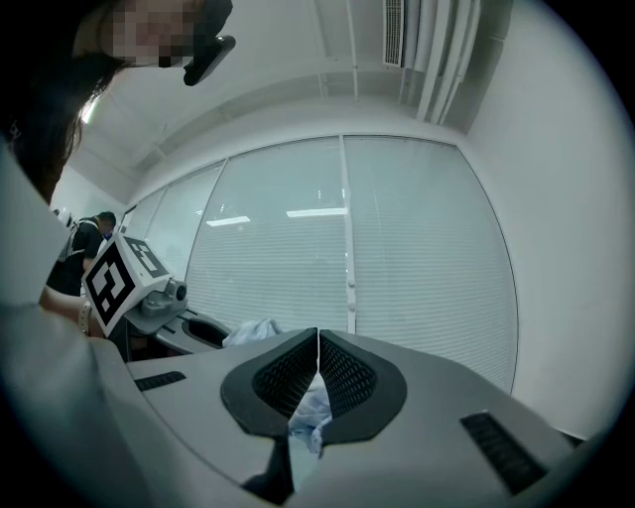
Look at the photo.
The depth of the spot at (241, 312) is 0.695 meters.
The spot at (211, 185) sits 1.078 meters from the camera.
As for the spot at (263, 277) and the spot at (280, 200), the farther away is the spot at (280, 200).
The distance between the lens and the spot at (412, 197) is 0.769 meters.
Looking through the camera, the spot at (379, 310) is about 0.615 meters away.
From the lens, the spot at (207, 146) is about 1.395 meters away.
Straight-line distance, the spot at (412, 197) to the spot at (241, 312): 1.140 meters.
